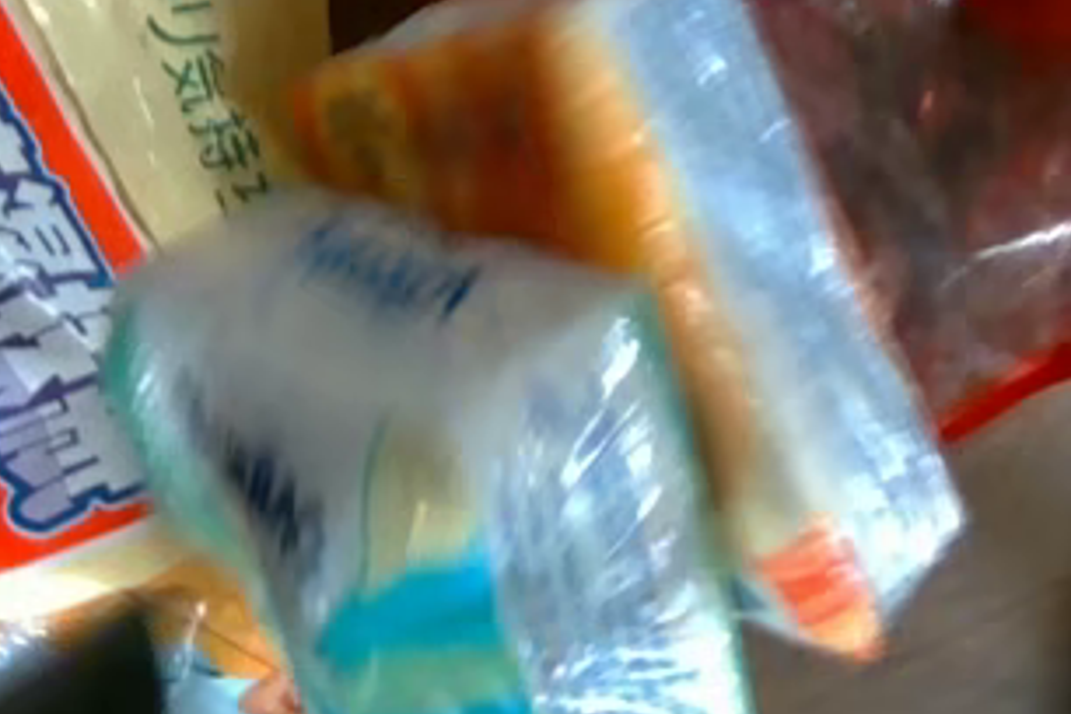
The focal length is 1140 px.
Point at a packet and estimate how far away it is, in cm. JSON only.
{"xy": [393, 386], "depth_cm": 8.9}
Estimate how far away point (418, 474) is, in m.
0.085
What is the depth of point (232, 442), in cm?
10.0
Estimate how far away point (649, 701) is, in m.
0.094
